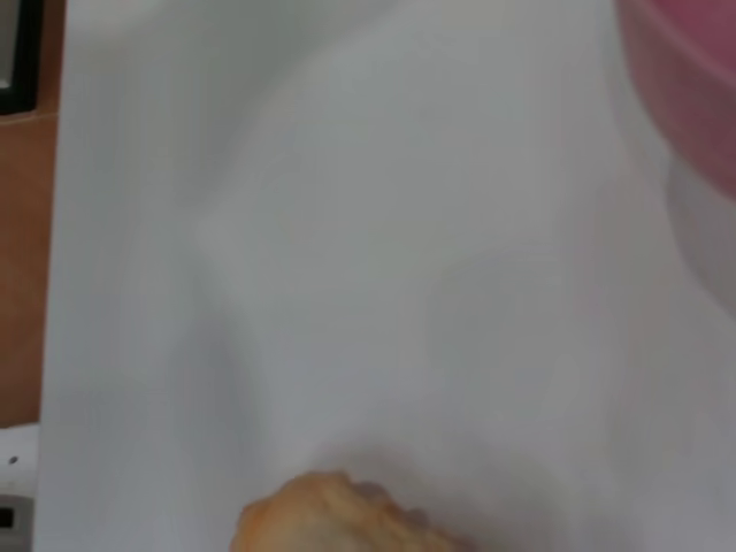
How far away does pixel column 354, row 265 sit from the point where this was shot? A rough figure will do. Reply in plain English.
267 mm from the camera.

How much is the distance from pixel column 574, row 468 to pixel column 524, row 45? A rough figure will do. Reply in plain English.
173 mm or so.

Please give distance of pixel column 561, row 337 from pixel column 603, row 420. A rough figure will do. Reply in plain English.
Just about 31 mm.

